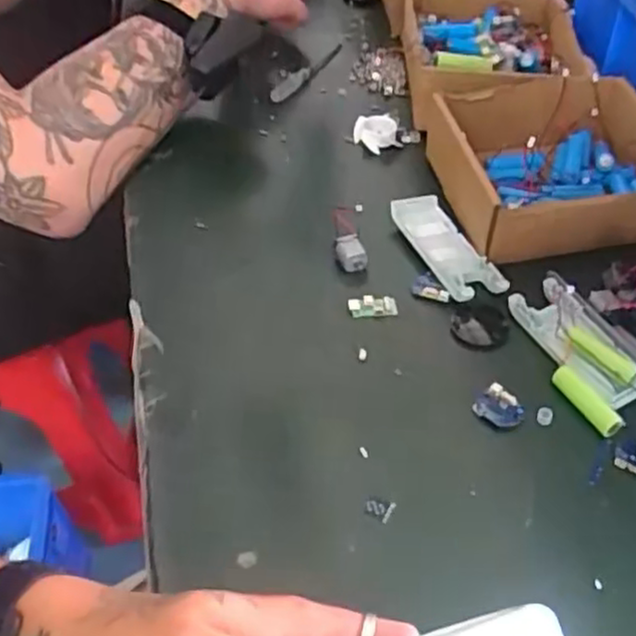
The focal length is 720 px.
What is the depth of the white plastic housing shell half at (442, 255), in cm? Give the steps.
Edges: (414, 196), (496, 294)
Physical size ≈ 9.0 cm
Size in pixels = √((496 - 414)² + (294 - 196)²) = 128 px
Depth = focal length · physical size / size in pixels = 720 · 9.0 / 128 = 50.6 cm
